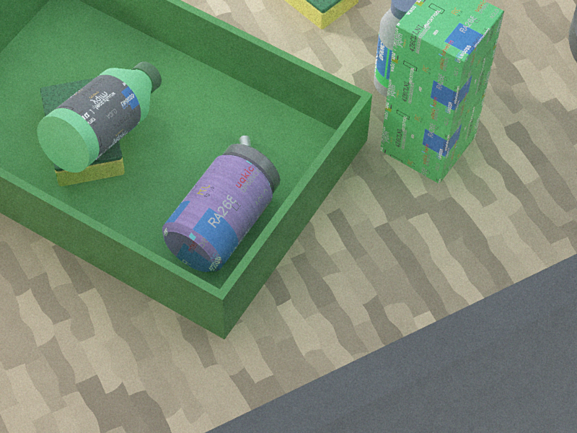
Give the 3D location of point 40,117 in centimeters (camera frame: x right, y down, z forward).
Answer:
(-24.7, -9.9, 135.5)

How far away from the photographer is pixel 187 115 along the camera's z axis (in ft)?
4.460

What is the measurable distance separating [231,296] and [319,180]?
151 millimetres

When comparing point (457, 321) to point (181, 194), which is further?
point (181, 194)

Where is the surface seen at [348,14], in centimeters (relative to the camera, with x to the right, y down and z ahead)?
(6.3, -21.2, 143.6)

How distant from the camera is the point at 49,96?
132.9 cm

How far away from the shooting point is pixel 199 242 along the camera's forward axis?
3.981 feet

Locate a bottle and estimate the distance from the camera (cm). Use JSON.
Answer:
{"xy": [97, 116], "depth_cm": 123.4}

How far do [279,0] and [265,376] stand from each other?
43.8cm

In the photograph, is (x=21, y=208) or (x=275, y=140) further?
(x=275, y=140)

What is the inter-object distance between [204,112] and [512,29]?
13.33 inches

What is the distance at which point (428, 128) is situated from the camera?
126.7 cm

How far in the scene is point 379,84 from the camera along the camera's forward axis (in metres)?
1.374

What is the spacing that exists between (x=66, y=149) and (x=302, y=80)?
0.241 m

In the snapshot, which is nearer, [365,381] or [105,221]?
[365,381]

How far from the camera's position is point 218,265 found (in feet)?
4.044

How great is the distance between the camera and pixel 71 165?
124.7cm

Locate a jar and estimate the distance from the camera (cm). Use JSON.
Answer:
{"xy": [221, 208], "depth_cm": 122.7}

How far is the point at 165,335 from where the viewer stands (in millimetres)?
1232
